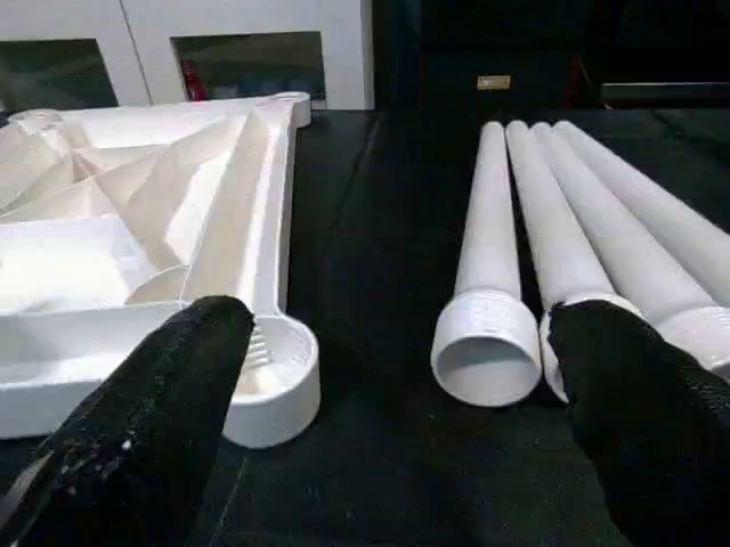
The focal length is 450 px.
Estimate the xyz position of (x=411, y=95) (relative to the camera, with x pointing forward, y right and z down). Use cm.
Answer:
(95.2, 9.4, -38.9)

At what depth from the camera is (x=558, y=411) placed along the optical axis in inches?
10.02

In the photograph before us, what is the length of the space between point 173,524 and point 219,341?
3.0cm

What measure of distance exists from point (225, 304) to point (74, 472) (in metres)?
0.041

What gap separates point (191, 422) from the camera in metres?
0.071

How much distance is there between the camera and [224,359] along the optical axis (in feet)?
0.274

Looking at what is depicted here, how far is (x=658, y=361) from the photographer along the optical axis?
0.068 m

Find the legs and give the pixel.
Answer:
(536, 261)

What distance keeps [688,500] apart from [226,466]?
9.11 inches

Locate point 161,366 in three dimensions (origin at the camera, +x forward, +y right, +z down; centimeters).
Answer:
(7.1, -3.3, 1.4)

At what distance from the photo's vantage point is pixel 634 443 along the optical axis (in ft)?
0.222

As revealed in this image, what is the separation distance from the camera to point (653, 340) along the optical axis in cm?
7.3

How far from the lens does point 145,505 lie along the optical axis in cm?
6.0

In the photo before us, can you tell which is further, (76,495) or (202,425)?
(202,425)

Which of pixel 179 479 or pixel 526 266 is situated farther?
pixel 526 266

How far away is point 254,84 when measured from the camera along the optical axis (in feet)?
3.236

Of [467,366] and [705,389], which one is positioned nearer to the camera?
[705,389]
